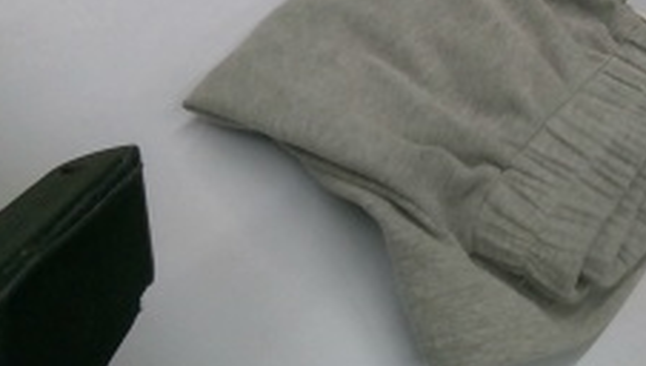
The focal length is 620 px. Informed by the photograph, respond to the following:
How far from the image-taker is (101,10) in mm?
325

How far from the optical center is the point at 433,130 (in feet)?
0.865

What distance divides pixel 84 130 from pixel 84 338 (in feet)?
0.729

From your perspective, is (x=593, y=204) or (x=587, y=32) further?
(x=587, y=32)

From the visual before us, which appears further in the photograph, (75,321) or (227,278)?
(227,278)

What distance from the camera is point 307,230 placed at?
10.25 inches

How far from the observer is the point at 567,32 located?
29.8 centimetres

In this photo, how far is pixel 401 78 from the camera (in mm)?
289

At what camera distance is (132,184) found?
90 millimetres

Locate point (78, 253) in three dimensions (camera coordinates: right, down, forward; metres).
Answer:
(-0.029, 0.008, 0.076)

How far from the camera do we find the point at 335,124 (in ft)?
0.868

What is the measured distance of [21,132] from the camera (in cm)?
28.1

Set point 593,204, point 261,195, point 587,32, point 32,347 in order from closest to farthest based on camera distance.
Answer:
point 32,347, point 593,204, point 261,195, point 587,32

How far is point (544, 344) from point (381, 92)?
0.421 feet

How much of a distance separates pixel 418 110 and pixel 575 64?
3.20 inches

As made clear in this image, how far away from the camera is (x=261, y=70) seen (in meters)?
0.283

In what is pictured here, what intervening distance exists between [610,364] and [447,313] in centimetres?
7.3

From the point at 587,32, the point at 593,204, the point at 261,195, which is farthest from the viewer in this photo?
the point at 587,32

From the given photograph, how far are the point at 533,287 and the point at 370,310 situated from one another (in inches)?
2.43

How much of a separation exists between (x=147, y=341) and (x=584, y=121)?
0.198 m

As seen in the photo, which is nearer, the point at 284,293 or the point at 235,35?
the point at 284,293

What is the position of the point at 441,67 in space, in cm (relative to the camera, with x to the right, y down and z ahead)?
(5.6, -5.5, 28.8)

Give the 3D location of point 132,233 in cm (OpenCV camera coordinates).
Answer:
(-2.7, 0.7, 9.1)
